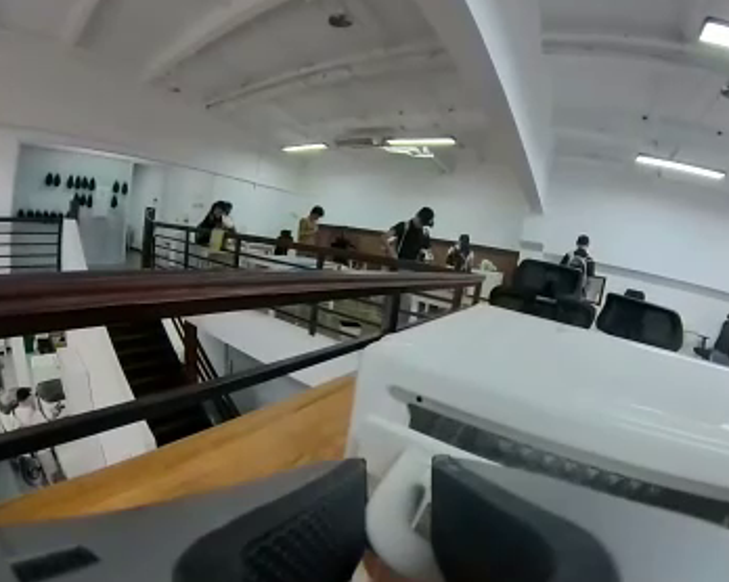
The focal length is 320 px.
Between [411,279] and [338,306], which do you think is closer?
[411,279]

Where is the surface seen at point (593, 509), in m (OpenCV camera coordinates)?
(0.056, 0.054, 0.056)

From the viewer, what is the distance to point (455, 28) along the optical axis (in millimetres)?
1162

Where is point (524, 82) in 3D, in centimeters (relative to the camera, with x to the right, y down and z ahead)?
(119.4, -163.3, 202.4)

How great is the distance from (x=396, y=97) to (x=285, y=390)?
4.216 metres

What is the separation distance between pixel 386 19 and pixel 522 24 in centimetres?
151.5

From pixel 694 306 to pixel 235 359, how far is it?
6.540 meters

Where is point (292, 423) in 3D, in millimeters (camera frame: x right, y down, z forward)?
(-127, 226, 515)

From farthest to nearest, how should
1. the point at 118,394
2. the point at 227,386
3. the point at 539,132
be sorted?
1. the point at 539,132
2. the point at 118,394
3. the point at 227,386

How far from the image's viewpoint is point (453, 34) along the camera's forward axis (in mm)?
1212

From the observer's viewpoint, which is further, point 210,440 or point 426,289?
point 426,289

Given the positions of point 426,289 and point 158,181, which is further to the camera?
point 158,181

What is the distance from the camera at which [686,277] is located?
3.277 meters

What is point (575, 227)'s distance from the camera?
4223 mm

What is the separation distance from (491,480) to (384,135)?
5.769 metres

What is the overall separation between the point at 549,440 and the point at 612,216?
17.589 feet

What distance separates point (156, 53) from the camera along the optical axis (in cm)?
362.0

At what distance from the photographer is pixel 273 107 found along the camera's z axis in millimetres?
5097

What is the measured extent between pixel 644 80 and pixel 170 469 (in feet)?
14.358

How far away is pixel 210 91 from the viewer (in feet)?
15.818

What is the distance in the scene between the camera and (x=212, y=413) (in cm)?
323.9

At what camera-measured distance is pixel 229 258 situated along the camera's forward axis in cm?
413.0

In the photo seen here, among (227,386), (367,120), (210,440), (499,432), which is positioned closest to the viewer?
(499,432)
